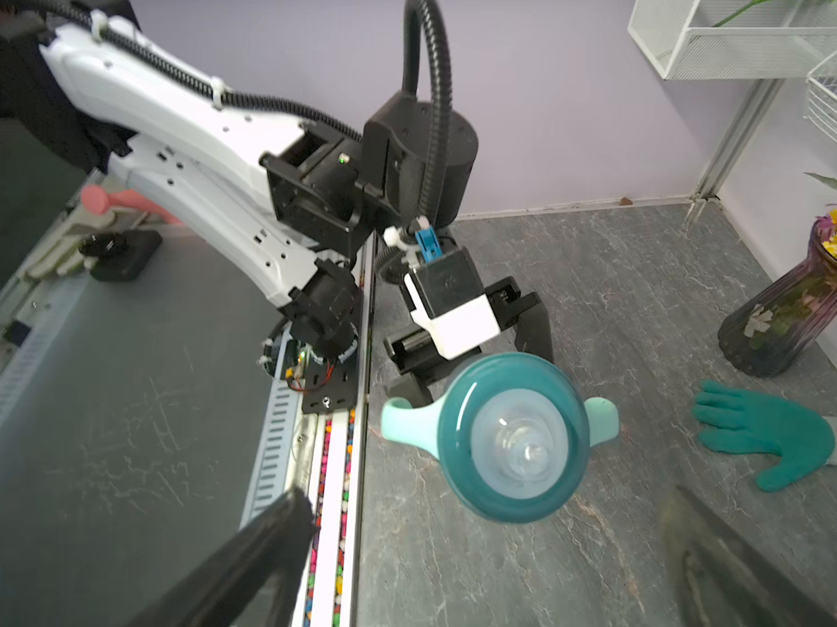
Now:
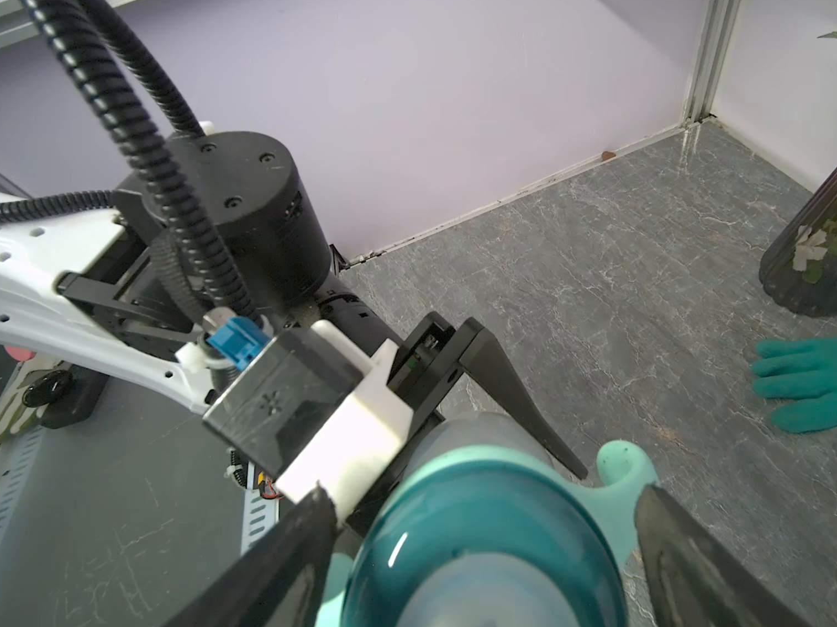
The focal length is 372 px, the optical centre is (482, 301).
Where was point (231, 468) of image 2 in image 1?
[263, 358]
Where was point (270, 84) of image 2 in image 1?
[381, 55]
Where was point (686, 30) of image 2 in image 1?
[715, 124]
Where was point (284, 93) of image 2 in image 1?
[389, 65]
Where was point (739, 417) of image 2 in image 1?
[676, 429]
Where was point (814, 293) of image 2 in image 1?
[753, 356]
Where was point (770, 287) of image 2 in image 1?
[724, 344]
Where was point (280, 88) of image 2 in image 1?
[388, 61]
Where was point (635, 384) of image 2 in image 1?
[606, 386]
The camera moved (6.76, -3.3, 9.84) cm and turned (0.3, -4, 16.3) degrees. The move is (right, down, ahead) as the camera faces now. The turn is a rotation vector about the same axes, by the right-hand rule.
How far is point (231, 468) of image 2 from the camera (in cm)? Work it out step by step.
In image 1: (263, 358)
Lens distortion: small, but non-square pixels can throw off triangulation
Depth ≈ 46.3 cm
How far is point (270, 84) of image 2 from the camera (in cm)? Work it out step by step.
In image 1: (381, 55)
Lens distortion: small, but non-square pixels can throw off triangulation
Depth ≈ 47.2 cm
